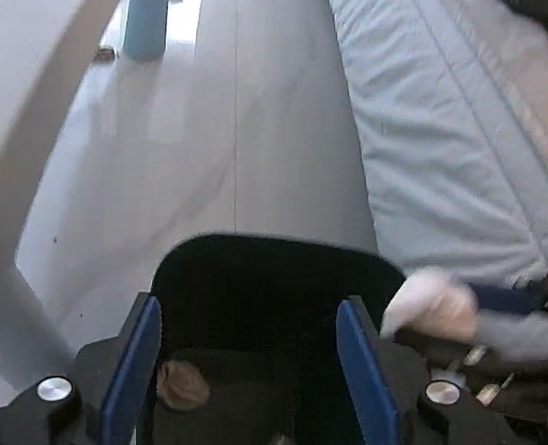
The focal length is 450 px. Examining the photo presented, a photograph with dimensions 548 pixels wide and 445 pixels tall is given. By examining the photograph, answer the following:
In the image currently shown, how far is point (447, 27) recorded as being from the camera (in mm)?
431

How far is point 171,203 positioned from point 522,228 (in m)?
0.503

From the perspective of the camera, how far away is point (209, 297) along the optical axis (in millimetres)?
422

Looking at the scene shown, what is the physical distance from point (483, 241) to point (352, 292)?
128 mm

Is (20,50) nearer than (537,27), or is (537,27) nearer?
(20,50)

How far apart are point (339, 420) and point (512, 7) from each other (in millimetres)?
488

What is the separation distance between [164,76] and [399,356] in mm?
805

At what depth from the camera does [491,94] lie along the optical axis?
14.23 inches

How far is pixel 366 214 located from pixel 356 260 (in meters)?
0.408

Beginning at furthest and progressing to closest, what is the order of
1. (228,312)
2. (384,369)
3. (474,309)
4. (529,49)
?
1. (228,312)
2. (529,49)
3. (474,309)
4. (384,369)

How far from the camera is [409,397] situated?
8.2 cm

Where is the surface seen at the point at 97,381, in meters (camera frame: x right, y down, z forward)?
(-0.035, 0.032, 0.081)

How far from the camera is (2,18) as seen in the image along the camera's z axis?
16.3 centimetres

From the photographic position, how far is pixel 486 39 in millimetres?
377

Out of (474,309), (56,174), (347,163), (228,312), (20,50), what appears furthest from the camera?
(347,163)

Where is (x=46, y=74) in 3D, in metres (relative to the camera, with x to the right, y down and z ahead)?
(-0.093, -0.060, 0.159)

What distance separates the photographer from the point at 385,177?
0.496m

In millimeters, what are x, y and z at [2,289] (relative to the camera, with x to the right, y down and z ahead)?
(-126, 34, 180)

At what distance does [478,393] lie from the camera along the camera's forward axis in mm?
156

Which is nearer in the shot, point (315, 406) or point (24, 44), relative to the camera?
point (24, 44)

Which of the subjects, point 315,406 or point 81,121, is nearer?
point 315,406

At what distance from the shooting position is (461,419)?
71 mm

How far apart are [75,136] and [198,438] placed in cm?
50.3
